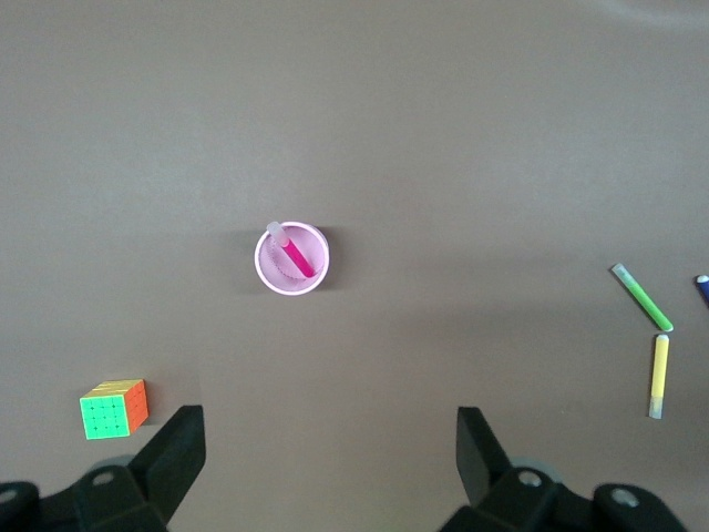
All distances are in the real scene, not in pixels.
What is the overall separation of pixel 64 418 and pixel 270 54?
2.009ft

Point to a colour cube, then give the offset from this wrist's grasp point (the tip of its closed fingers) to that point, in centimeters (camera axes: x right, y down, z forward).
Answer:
[113, 408], offset (-32.1, 12.4, 41.3)

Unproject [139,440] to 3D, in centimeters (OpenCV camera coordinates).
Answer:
(-33.3, 25.9, 64.9)

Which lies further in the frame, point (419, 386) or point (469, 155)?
point (419, 386)

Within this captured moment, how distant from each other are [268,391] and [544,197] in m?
0.497

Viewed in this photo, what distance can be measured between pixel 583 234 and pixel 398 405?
375 millimetres

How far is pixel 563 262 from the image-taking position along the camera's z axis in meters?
0.633

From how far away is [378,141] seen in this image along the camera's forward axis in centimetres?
60.2

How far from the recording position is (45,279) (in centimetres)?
61.3

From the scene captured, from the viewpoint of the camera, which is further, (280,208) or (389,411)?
(389,411)

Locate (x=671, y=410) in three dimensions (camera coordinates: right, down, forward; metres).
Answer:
(0.494, 0.220, 0.668)

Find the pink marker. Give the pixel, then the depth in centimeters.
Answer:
[298, 258], 56.7 centimeters

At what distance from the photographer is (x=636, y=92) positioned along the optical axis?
0.603 m

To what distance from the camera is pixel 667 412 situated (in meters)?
0.669

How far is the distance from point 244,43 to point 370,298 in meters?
0.394

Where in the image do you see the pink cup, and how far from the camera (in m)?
(316, 283), 0.527 m

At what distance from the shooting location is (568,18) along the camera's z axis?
1.926 ft

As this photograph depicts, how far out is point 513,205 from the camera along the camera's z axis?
0.620m

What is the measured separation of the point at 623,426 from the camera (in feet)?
2.197
